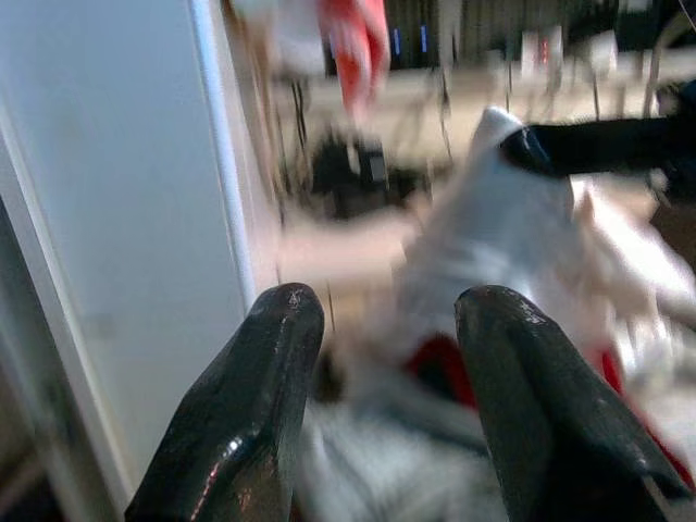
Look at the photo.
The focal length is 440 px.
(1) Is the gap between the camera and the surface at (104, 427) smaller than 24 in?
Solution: Yes
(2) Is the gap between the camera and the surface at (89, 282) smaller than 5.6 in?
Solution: No
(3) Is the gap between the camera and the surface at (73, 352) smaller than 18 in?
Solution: Yes
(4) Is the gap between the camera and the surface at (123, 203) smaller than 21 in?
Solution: Yes
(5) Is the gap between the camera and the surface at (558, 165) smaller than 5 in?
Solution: No
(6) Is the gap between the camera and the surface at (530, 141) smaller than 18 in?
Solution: Yes
